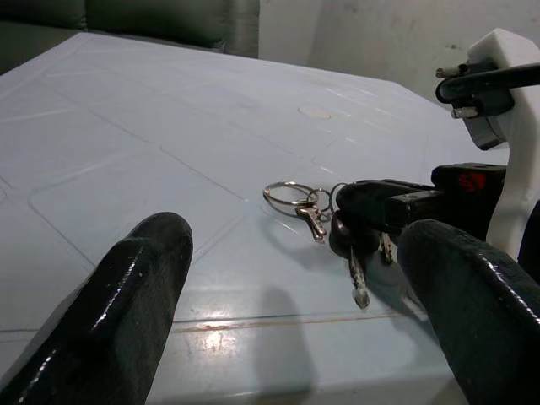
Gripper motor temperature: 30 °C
What's the range from the camera to the keys seen at (354, 253)? (in centimeters)
approx. 21.7 cm

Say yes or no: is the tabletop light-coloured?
Yes

Is the spot at (14, 254) out past 10 cm from the camera? True or false?
true

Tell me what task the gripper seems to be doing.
Reaching for items on a table

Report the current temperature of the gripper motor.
The gripper motor temperature is 30 °C.

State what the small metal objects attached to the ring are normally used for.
They are normally used to open and close locks.

